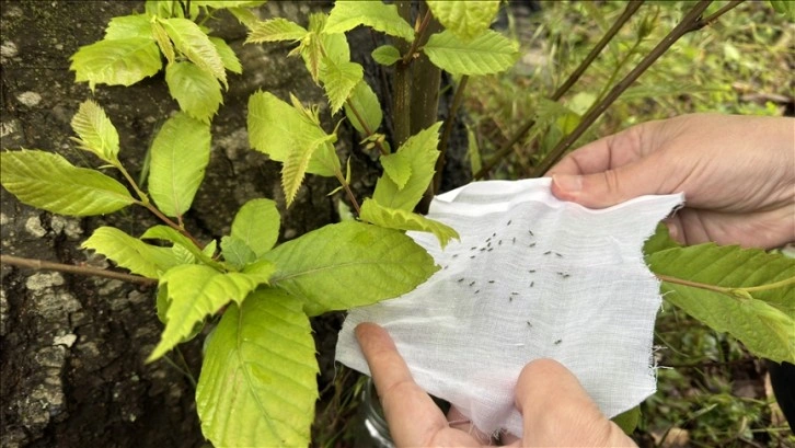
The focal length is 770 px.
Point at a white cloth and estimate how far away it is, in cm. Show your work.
Position in the image: (527, 300)
Edges: (340, 346), (648, 271)
Size in the image = sqrt((648 - 340)^2 + (346 - 271)^2) = 317 px
Actual size ≈ 14.0 cm
Depth = focal length * actual size / size in the image = 770 * 14.0 / 317 = 34.0 cm
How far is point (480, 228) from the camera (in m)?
0.372
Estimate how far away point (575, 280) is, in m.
0.348
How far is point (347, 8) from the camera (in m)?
0.274
